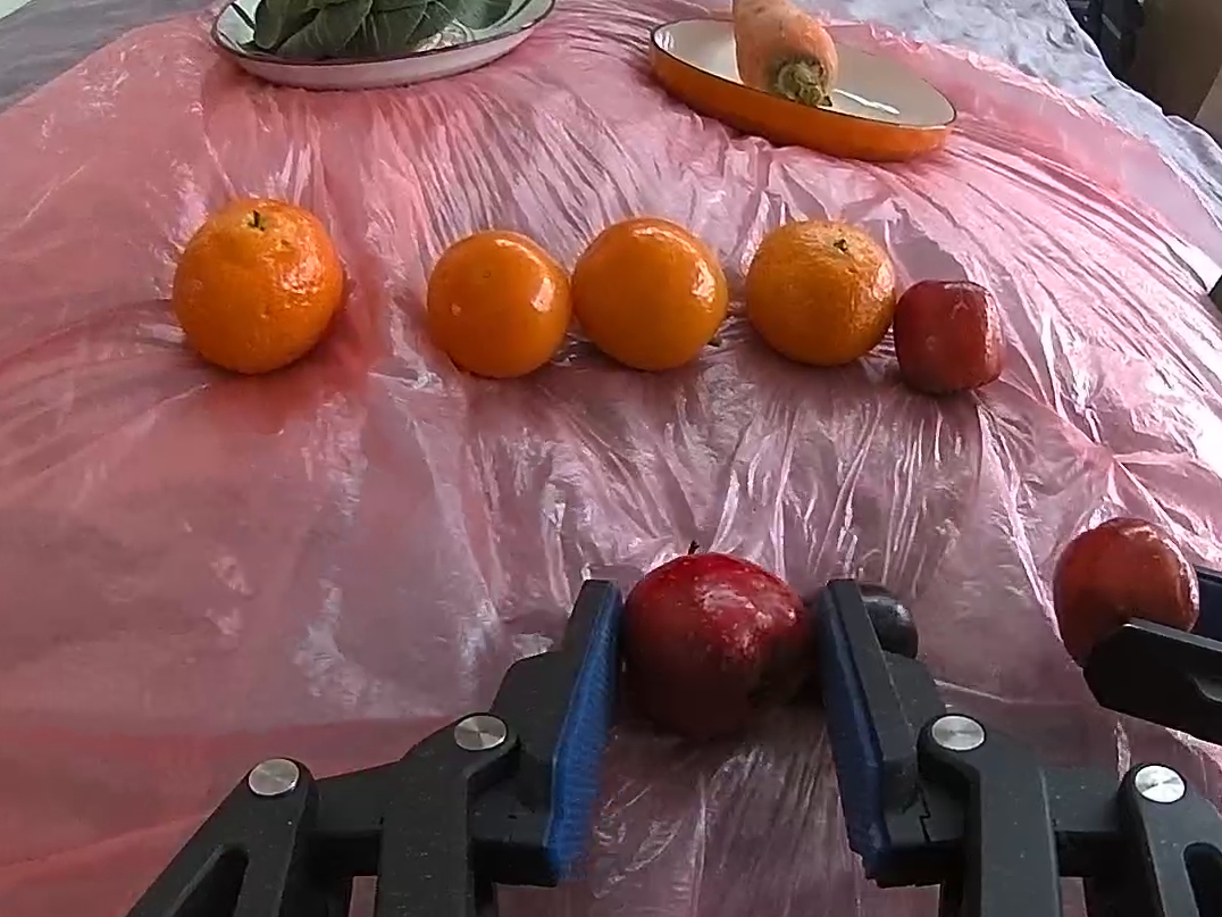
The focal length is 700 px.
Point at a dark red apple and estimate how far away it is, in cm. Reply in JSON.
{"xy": [713, 652], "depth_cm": 10.6}
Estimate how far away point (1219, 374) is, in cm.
24.9
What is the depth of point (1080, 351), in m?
0.217
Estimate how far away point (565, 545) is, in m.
0.130
